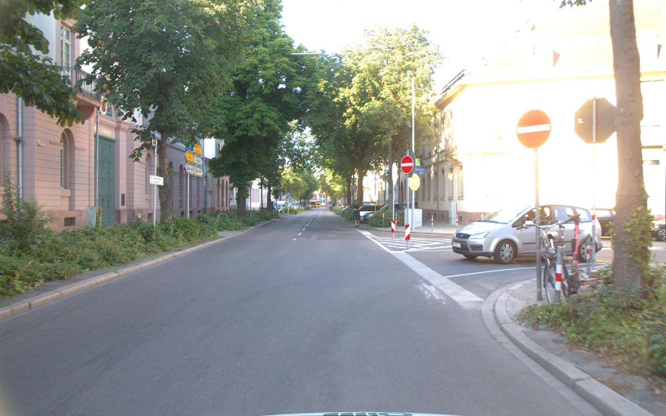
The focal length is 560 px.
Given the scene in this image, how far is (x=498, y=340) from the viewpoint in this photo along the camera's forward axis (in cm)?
623

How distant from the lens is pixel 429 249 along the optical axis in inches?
715

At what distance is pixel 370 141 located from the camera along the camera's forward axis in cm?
3936

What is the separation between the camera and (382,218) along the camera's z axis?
36210 mm

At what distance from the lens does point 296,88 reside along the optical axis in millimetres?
37483

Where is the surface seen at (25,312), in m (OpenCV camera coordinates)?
(-4.65, 1.54, 8.33)

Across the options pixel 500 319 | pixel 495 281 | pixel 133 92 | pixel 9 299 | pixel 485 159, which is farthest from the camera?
pixel 485 159

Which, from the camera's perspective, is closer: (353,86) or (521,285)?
(521,285)

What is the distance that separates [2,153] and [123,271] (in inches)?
434

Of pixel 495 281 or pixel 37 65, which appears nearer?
pixel 37 65

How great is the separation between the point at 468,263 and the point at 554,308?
736 centimetres

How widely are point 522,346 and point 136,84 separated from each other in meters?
15.3

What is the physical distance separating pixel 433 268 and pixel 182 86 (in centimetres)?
1140

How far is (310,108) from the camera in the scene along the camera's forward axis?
3662 centimetres

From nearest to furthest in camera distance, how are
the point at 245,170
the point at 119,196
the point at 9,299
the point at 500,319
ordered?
the point at 500,319
the point at 9,299
the point at 119,196
the point at 245,170

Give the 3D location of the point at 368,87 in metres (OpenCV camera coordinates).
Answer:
(1.85, -6.77, 34.08)

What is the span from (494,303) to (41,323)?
6515 mm

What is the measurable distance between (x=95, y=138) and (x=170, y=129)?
10.9 meters

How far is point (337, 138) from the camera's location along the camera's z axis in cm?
4421

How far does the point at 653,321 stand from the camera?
466 cm

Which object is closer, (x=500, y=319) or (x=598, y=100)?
(x=500, y=319)

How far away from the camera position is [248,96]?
38119 mm

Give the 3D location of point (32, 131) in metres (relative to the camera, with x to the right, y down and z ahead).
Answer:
(-11.49, -2.63, 21.01)
